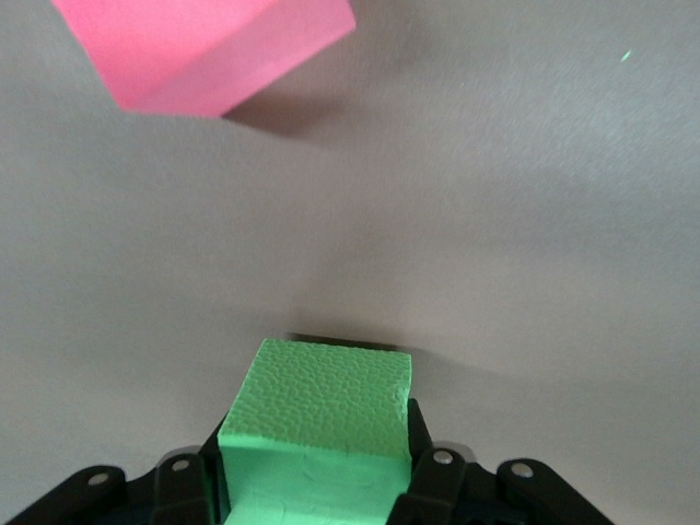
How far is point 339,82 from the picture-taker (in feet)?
0.504

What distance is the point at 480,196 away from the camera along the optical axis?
0.524 ft

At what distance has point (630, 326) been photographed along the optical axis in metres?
0.168

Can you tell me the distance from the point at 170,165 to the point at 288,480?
4.97 inches

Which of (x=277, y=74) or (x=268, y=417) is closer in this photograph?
(x=268, y=417)

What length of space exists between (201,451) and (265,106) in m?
0.120

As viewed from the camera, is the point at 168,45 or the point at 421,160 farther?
the point at 421,160

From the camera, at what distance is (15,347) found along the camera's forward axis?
206mm

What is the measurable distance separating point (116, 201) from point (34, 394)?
0.117m

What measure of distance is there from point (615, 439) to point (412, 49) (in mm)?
182

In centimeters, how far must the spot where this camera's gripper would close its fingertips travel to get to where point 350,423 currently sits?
4.1

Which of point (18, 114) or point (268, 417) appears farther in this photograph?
point (18, 114)

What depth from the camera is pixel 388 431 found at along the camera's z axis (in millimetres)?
124

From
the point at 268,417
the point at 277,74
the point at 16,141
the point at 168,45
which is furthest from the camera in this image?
the point at 16,141

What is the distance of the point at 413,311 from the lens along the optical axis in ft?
0.578

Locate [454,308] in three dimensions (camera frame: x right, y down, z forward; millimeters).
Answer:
(42, 18, 174)

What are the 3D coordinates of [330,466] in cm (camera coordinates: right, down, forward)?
(-0.6, 5.6, 11.7)

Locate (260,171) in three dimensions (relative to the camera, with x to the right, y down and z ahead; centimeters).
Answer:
(-3.6, -3.7, 16.7)

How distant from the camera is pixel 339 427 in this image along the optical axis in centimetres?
12.4

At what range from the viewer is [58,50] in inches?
6.39

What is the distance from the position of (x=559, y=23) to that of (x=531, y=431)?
16.2cm

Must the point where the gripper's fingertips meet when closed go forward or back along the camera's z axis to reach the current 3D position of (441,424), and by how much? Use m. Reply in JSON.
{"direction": "forward", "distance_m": 0.027}

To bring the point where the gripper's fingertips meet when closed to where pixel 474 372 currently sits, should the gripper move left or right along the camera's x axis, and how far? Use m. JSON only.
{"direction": "right", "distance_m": 0.063}

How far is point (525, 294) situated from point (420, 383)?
5.9 centimetres

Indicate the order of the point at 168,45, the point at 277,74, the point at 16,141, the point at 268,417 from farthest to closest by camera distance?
1. the point at 16,141
2. the point at 277,74
3. the point at 268,417
4. the point at 168,45

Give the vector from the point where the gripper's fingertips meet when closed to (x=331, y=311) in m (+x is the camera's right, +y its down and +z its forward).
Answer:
(0.002, -0.040, 0.017)

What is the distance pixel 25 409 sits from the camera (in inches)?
8.55
